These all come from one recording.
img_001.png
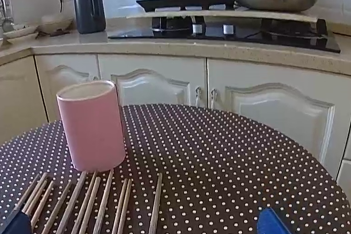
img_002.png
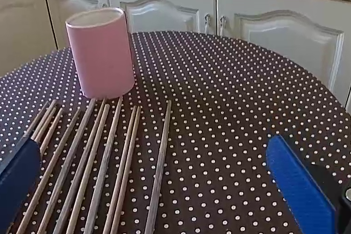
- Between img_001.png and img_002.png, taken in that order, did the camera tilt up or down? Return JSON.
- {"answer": "down"}
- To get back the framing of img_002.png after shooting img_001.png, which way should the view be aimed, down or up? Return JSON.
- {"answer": "down"}
